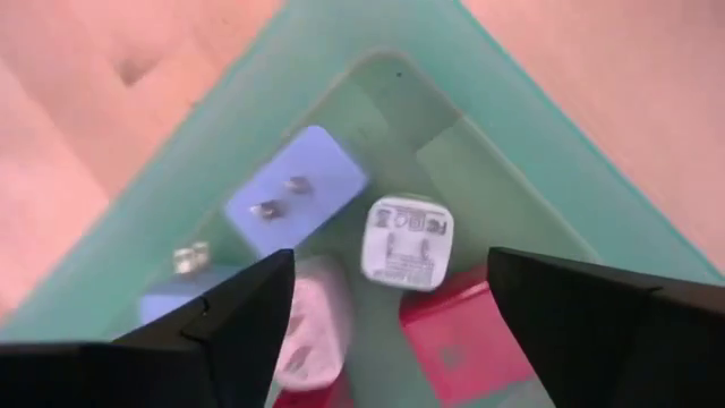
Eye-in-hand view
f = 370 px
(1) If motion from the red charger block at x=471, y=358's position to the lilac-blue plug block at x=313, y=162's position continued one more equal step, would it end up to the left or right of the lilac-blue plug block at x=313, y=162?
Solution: left
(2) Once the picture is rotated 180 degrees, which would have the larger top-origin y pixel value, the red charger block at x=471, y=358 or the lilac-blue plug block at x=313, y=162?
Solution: the lilac-blue plug block
